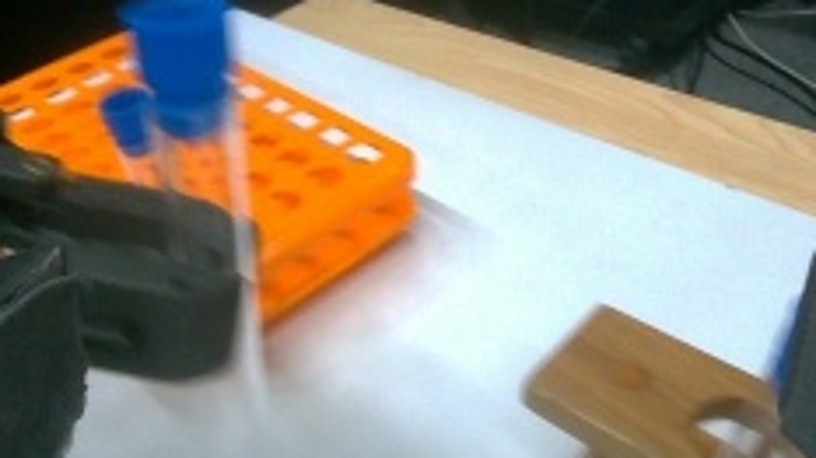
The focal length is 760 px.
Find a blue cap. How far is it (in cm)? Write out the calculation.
Location: (176, 19)
Opposite edges: (138, 64), (229, 64)
Span in pixels = 229 - 138 = 91 px
Real span ~ 1.4 cm
Depth = focal length * real span / span in pixels = 760 * 1.4 / 91 = 11.7 cm
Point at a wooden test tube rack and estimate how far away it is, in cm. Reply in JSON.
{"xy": [628, 386], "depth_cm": 17.7}
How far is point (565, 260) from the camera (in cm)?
33.6
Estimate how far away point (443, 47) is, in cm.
55.1
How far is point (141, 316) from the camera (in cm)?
13.2
